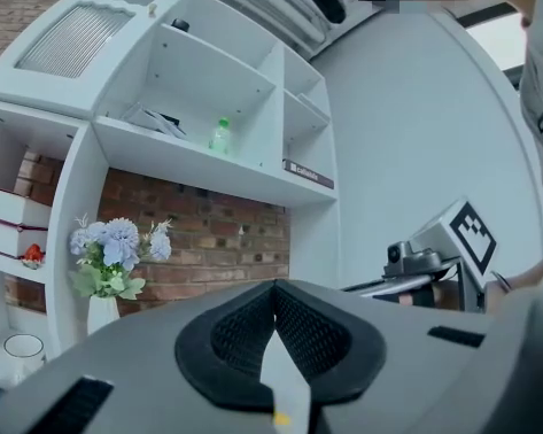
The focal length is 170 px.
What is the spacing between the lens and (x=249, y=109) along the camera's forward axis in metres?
0.566

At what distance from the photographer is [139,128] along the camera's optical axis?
0.765 ft

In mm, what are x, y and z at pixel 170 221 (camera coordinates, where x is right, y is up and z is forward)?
(-333, -19, 528)

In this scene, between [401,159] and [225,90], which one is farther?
[401,159]

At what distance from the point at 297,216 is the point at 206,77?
0.627 m

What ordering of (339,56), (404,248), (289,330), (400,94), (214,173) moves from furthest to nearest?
(339,56) → (400,94) → (214,173) → (404,248) → (289,330)

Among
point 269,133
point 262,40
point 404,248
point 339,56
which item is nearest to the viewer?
point 404,248

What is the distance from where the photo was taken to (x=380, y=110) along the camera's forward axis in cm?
78.5

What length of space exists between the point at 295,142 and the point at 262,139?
0.345 metres

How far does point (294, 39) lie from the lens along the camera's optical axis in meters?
0.905

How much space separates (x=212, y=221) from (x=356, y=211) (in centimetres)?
72.7

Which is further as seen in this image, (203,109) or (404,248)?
(203,109)

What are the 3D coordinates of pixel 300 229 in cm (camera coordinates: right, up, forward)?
(12.1, -5.2, 72.6)

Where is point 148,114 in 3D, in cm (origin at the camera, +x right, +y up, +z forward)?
(-21.0, 16.8, 22.4)

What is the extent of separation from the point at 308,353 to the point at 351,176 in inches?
39.31

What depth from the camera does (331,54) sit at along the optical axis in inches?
41.90

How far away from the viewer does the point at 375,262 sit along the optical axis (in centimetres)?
77.5

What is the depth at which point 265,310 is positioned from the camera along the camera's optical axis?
0.099m

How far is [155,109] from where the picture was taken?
1.436 ft

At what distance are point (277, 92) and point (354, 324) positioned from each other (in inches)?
23.53

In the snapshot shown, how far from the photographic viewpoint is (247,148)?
1.790ft

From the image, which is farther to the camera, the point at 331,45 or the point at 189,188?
the point at 331,45

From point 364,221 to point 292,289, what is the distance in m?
0.884
